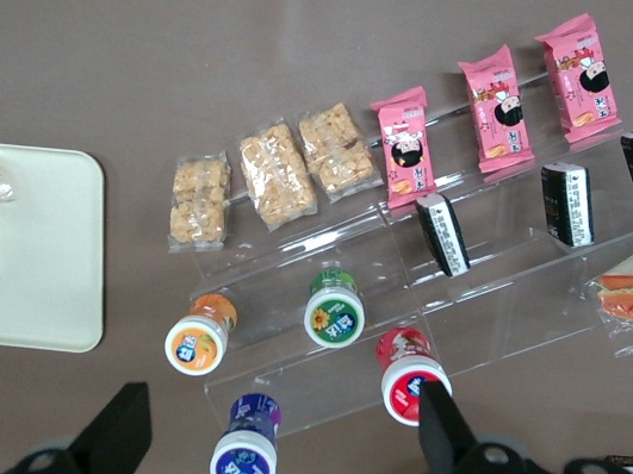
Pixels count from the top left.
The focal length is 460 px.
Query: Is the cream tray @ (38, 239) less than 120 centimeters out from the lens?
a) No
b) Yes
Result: b) Yes
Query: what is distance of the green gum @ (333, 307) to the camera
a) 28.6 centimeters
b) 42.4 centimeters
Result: b) 42.4 centimeters
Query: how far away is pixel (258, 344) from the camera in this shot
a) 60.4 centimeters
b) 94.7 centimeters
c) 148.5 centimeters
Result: a) 60.4 centimeters
